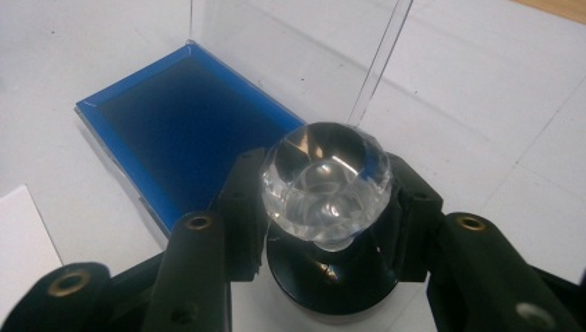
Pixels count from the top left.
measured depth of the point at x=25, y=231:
15.0 centimeters.
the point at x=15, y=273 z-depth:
13.8 centimeters.
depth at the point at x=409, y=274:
8.1 centimeters.
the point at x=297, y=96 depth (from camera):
19.5 centimeters.
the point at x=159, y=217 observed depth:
13.5 centimeters.
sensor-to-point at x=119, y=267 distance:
13.7 centimeters.
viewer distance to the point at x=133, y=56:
23.0 centimeters.
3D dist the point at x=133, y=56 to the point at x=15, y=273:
16.2 centimeters.
